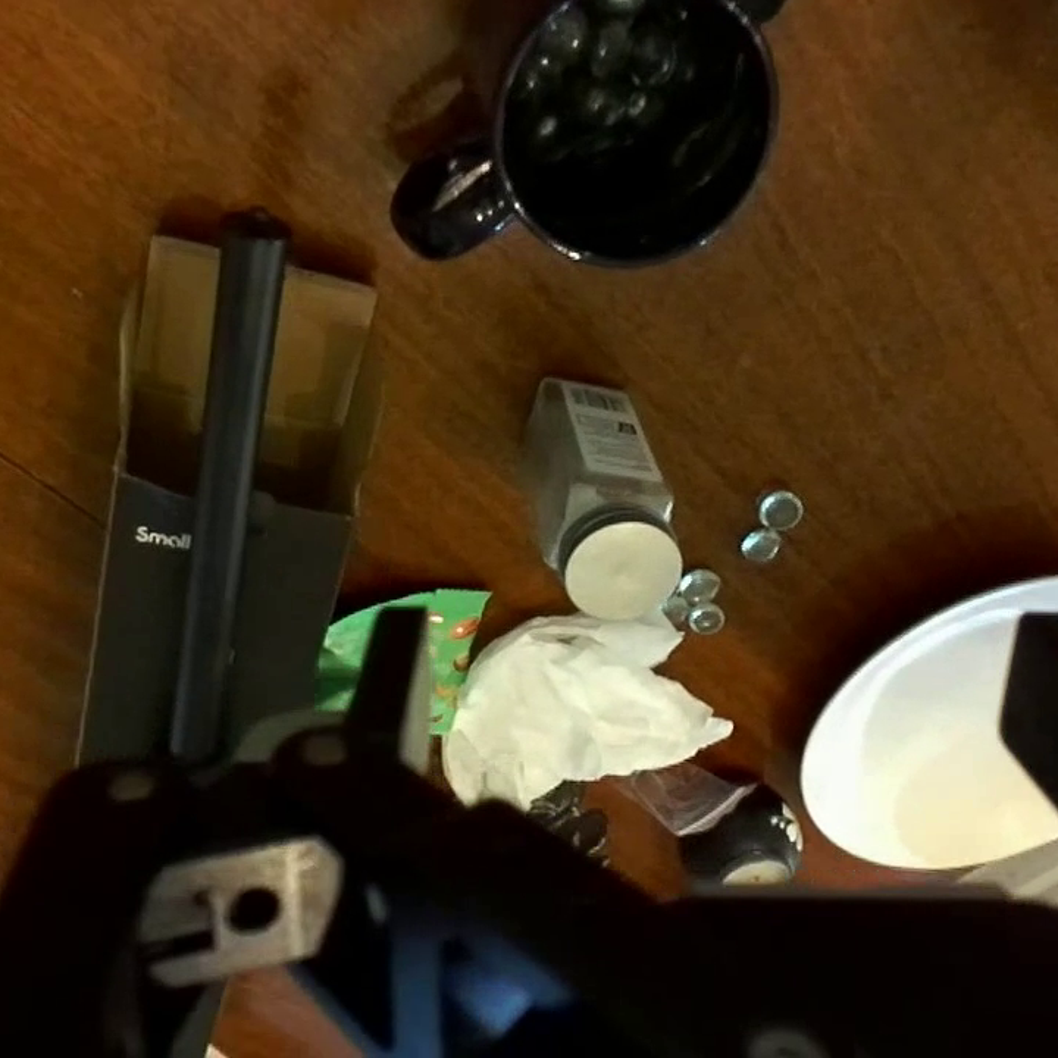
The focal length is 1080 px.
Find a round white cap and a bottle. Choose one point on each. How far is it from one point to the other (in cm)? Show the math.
Round white cap: pixel (623, 567), depth: about 37.8 cm
Bottle: pixel (597, 482), depth: about 38.7 cm
Offset across the image: about 3.2 cm
Depth offset = 38.7 - 37.8 = 0.9 cm
Total distance = sqrt(offset across the image^2 + depth offset^2) = sqrt(3.2^2 + 0.9^2) = 3.3 cm
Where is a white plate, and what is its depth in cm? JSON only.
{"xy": [923, 798], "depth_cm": 61.7}
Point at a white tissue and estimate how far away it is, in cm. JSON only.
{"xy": [570, 714], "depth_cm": 53.2}
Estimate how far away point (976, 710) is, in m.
0.59
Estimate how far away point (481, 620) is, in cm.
52.4
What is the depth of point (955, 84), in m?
0.40
